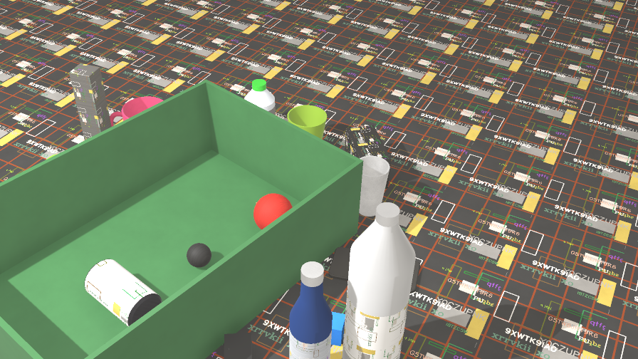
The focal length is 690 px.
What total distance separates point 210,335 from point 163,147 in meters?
0.459

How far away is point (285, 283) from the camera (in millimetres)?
1162

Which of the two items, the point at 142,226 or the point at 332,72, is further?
the point at 332,72

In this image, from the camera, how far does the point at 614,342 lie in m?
1.111

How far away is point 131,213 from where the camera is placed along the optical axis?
1.318 metres

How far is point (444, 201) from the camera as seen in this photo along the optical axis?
1.374 metres

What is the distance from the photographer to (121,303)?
107.2 centimetres

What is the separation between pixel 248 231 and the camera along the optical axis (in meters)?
1.288

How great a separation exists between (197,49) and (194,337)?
1010mm

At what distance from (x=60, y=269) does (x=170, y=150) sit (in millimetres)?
321

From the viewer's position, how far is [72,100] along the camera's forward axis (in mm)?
1626

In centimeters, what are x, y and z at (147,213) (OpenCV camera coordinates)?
(-32.9, 6.5, 131.9)

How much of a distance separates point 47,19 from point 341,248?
1.213 metres

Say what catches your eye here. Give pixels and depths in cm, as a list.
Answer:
- cup (372, 184): 127.2 cm
- can (120, 291): 108.1 cm
- bottle (378, 288): 90.7 cm
- box (90, 99): 135.1 cm

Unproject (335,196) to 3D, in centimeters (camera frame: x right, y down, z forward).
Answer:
(2.8, 3.0, 116.9)

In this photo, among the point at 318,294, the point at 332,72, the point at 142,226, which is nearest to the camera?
the point at 318,294

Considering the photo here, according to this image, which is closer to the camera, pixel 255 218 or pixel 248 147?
pixel 255 218

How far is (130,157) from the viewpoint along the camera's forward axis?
1308mm
